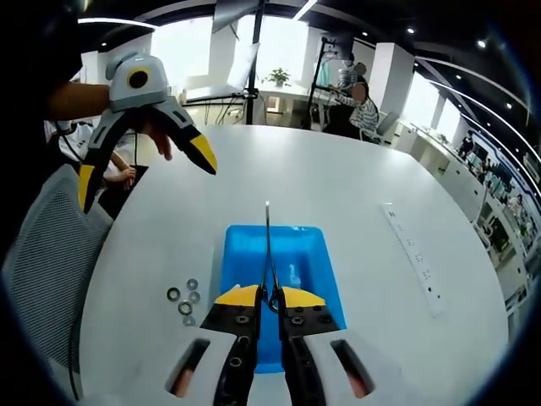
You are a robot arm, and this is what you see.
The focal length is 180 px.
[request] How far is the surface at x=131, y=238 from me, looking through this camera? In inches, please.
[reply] approximately 9.0 in
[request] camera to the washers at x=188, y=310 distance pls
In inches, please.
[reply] approximately 6.8 in
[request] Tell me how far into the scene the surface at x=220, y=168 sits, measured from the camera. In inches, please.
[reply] approximately 15.8 in
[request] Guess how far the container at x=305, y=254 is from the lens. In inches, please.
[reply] approximately 9.7 in
